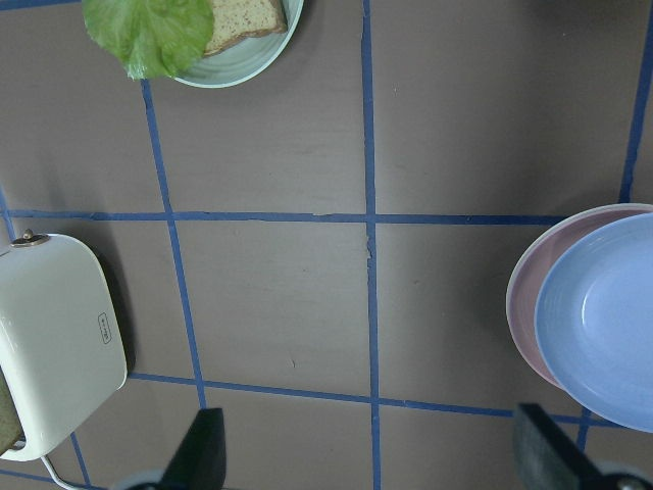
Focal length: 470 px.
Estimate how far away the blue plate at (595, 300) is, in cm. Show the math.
Real size ≈ 18.2 cm
Edges: (593, 232), (593, 411)
Size in the image = 411 - 232 = 179 px
Distance = focal length · real size / size in the image = 470 · 18.2 / 179 = 47.8 cm
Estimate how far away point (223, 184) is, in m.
0.53
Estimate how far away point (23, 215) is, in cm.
61.0
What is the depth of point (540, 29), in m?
0.41
